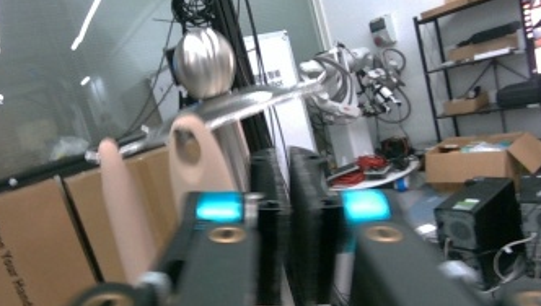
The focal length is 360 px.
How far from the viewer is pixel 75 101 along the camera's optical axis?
2518mm

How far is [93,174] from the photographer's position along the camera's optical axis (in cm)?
175.4

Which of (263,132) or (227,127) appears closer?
(227,127)

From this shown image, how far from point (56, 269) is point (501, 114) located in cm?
305.7

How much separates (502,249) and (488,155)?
0.966 m

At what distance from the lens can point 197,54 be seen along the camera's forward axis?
0.577ft

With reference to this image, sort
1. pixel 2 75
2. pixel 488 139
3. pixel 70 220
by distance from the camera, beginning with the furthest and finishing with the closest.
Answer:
pixel 488 139 > pixel 2 75 > pixel 70 220

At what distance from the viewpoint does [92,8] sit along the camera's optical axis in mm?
2624

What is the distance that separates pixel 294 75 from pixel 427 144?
1.521 meters

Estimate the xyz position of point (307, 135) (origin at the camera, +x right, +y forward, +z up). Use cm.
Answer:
(27.0, 270.0, 12.8)

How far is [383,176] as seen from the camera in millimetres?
2860

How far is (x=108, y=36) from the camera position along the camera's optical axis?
2685mm

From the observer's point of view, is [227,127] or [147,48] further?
[147,48]

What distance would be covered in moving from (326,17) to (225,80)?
3730mm

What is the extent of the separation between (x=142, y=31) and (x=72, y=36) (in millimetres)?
535

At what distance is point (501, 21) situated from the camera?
8.677 ft

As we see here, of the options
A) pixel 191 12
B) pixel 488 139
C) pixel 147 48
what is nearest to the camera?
pixel 191 12

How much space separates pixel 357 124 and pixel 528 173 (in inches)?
48.92

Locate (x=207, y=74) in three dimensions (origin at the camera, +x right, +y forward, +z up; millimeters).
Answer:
(-32, 178, 40)

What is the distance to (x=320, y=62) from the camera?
2916 millimetres

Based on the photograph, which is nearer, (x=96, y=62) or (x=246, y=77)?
(x=246, y=77)

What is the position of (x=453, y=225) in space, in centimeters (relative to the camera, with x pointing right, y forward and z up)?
(76.2, 151.9, -30.4)

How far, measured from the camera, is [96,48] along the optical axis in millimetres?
2633
